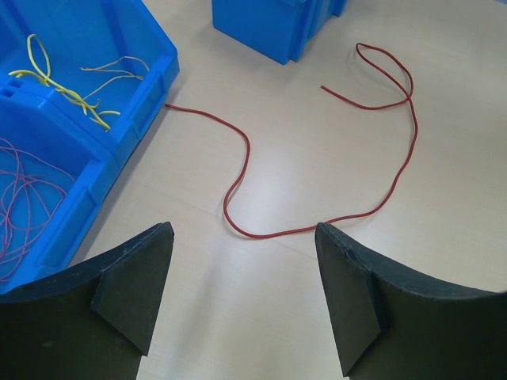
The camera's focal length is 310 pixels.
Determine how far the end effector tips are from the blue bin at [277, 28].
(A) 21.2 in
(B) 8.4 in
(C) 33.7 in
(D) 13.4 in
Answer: D
